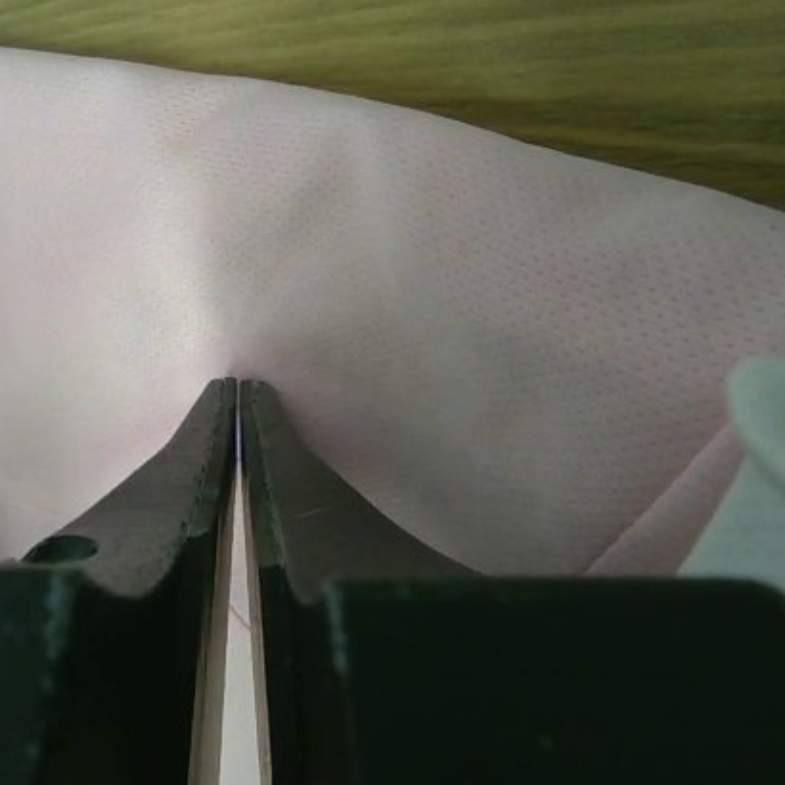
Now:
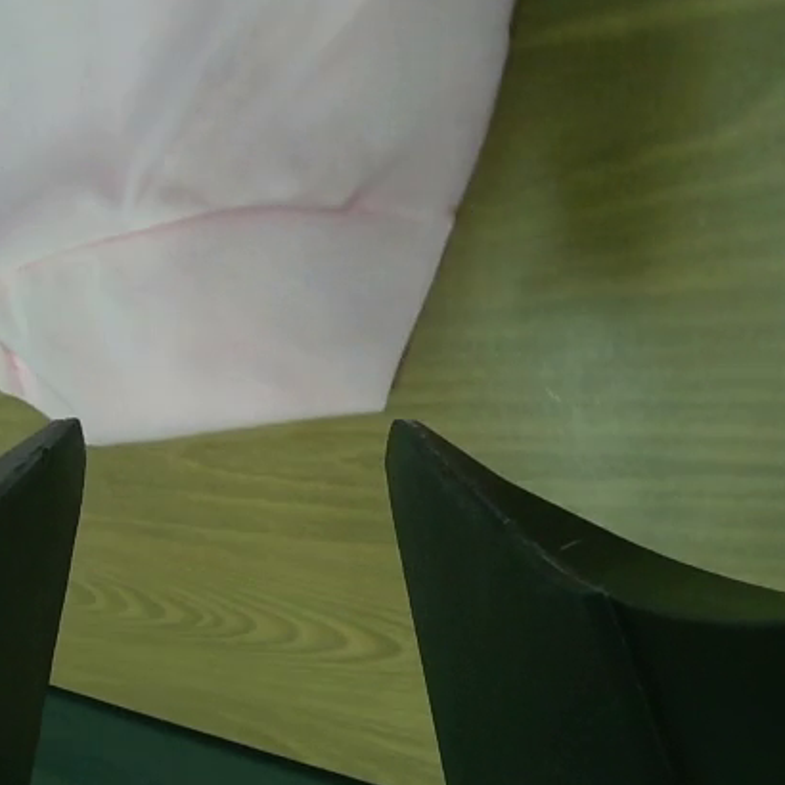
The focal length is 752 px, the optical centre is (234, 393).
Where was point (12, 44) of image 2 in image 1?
out of view
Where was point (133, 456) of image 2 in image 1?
out of view
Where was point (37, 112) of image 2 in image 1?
out of view
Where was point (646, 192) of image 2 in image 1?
out of view
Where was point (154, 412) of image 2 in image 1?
out of view
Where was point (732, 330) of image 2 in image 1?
out of view
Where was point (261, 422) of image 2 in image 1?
out of view
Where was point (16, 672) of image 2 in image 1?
on the gripper
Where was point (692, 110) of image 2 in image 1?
out of view
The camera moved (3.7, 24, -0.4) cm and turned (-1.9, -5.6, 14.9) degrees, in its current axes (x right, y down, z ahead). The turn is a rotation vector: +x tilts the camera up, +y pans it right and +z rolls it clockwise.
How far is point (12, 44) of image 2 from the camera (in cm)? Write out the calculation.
Match in image 1: out of view, so can't triangulate
Estimated depth ~ 27.7 cm
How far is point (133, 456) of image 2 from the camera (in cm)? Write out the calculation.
Match in image 1: out of view, so can't triangulate
Estimated depth ~ 32.0 cm
